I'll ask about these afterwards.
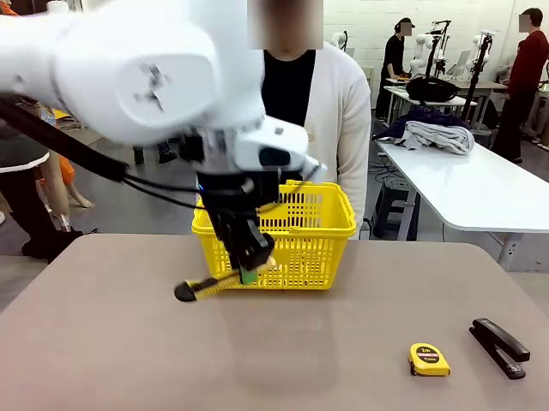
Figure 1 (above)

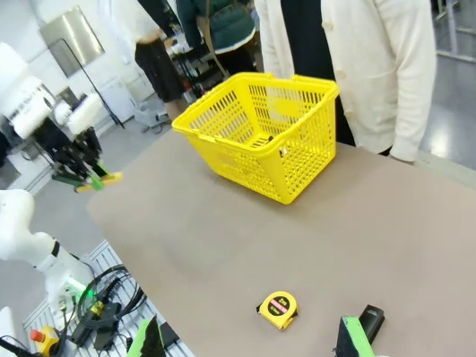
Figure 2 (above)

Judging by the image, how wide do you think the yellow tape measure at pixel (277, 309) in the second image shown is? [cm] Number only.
5.8
